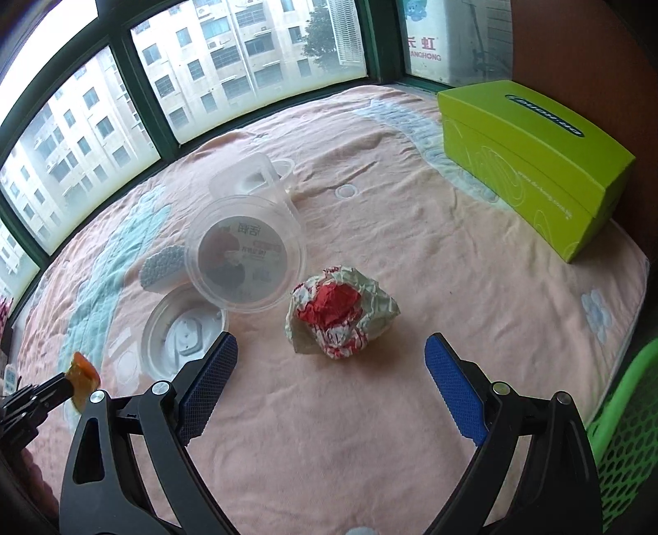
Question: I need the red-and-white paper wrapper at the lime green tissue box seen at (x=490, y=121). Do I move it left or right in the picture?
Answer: right

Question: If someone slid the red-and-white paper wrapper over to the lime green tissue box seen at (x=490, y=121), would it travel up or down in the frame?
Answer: up

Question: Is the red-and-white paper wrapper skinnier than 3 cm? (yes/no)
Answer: no

